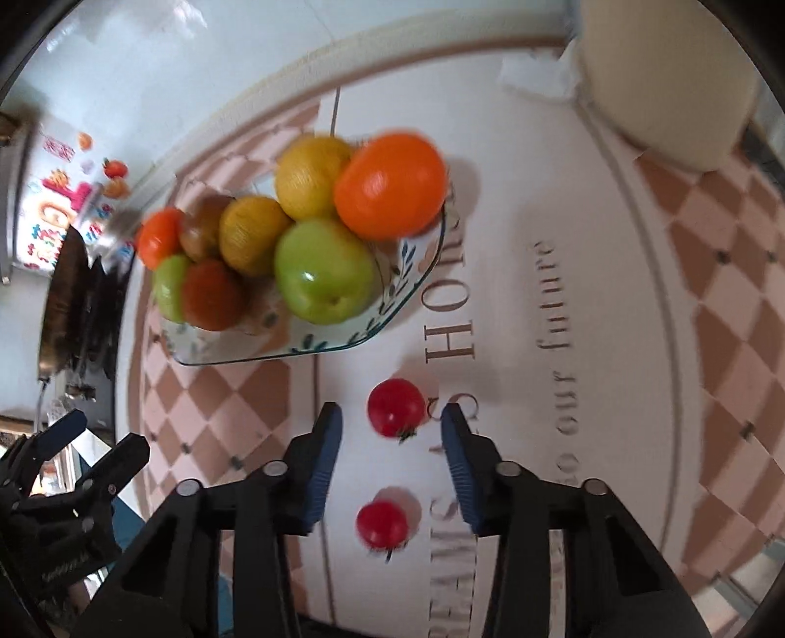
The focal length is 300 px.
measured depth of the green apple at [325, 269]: 14.3 centimetres
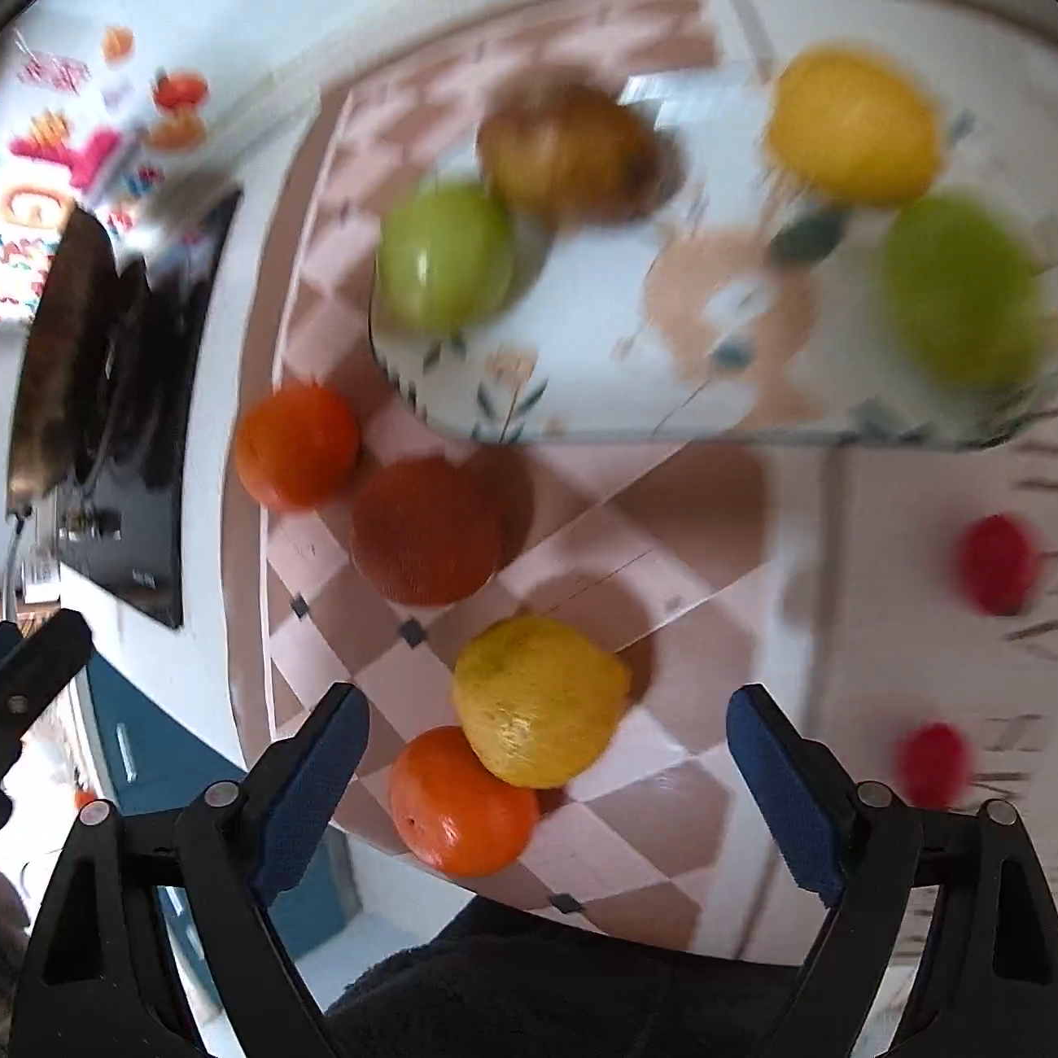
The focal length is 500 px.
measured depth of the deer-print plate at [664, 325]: 16.0 centimetres
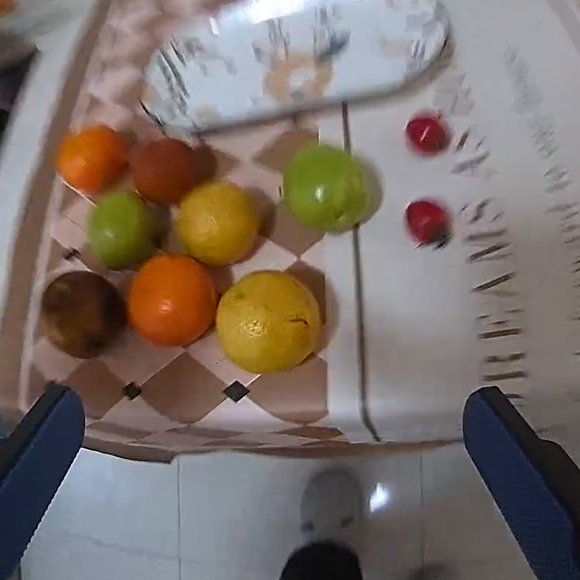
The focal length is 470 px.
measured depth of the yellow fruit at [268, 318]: 25.4 centimetres
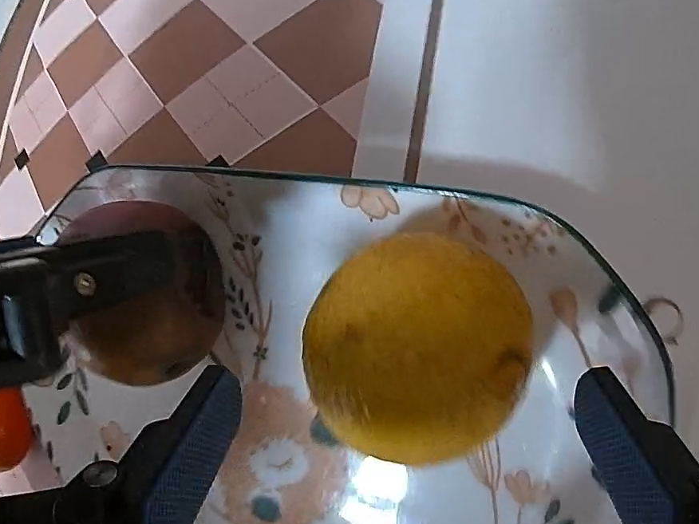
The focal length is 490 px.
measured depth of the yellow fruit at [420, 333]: 10.1 centimetres
